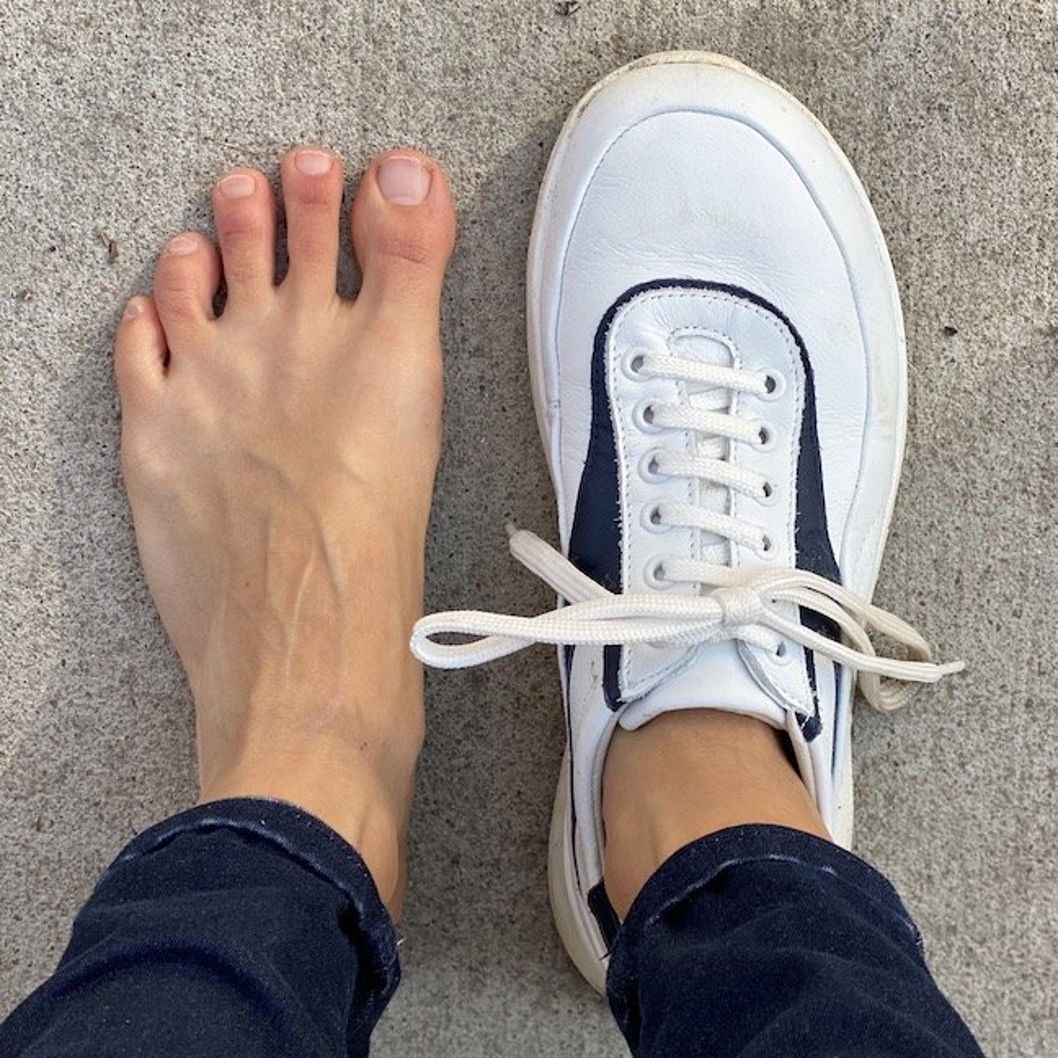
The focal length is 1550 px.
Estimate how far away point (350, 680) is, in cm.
43.9
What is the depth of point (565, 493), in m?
0.46
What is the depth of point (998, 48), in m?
0.45
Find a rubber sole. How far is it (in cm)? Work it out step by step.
Location: (547, 418)
Endpoints: (600, 986), (750, 72)
Size in the image = √((750 − 600)² + (986 − 72)²) = 926 px
True size ≈ 27.3 cm
Depth = focal length × true size ÷ size in the image = 1550 × 27.3 ÷ 926 = 45.7 cm
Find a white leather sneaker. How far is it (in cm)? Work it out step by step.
Location: (707, 438)
Endpoints: (603, 986), (720, 59)
Size in the image = √((720 − 603)² + (986 − 59)²) = 934 px
True size ≈ 27.0 cm
Depth = focal length × true size ÷ size in the image = 1550 × 27.0 ÷ 934 = 44.8 cm
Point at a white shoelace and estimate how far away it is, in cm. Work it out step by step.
Location: (686, 621)
Endpoints: (422, 621), (960, 665)
Size in the image = √((960 − 422)² + (665 − 621)²) = 540 px
True size ≈ 14.4 cm
Depth = focal length × true size ÷ size in the image = 1550 × 14.4 ÷ 540 = 41.3 cm
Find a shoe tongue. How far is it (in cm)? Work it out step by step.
Location: (707, 443)
Endpoints: (702, 335), (719, 564)
Size in the image = √((719 − 702)² + (564 − 335)²) = 230 px
True size ≈ 6.6 cm
Depth = focal length × true size ÷ size in the image = 1550 × 6.6 ÷ 230 = 44.5 cm
